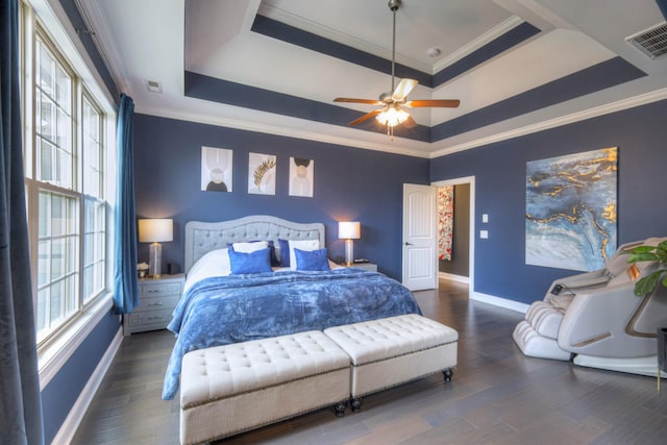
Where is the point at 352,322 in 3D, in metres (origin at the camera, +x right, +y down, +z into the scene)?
(0.18, 0.91, 2.69)

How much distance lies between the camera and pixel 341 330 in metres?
2.44

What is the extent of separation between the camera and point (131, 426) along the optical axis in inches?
75.4

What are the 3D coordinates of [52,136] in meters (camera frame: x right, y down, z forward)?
(-1.81, -0.56, 1.89)

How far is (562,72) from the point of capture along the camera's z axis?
3.43 metres

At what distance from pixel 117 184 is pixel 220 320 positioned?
1.79m

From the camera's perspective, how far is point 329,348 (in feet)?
6.89

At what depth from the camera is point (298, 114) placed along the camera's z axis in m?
4.16

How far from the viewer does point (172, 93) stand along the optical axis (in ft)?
11.3

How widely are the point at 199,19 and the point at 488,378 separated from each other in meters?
4.10

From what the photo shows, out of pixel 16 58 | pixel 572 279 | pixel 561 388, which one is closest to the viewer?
pixel 16 58

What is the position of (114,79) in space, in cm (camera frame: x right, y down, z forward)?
(-220, -143, 296)

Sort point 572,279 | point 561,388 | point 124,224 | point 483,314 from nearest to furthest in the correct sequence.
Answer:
point 561,388 < point 124,224 < point 572,279 < point 483,314

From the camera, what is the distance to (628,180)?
11.4 feet

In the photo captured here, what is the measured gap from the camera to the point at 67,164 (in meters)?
2.12

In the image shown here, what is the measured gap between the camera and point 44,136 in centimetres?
177

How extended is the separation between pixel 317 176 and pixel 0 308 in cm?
426

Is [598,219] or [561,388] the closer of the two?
[561,388]

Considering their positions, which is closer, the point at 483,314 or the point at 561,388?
the point at 561,388

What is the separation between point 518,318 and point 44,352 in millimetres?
4974

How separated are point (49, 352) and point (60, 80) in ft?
5.91

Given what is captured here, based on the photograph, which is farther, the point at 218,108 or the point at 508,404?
the point at 218,108

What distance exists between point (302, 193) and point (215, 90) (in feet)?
6.29
